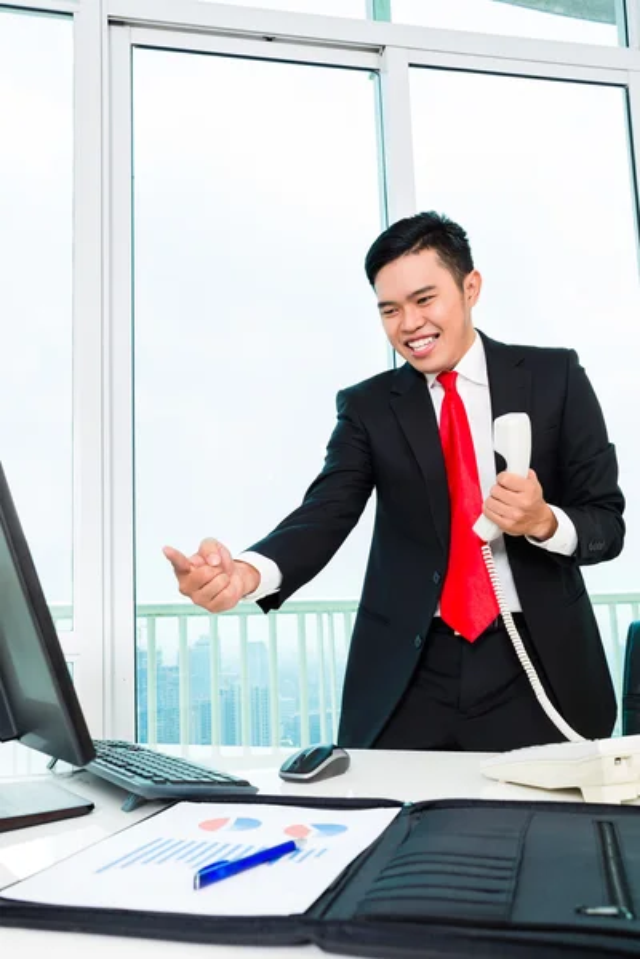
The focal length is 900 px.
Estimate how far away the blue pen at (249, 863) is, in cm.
68.9
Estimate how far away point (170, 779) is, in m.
1.039
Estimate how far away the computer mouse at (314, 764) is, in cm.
114.1
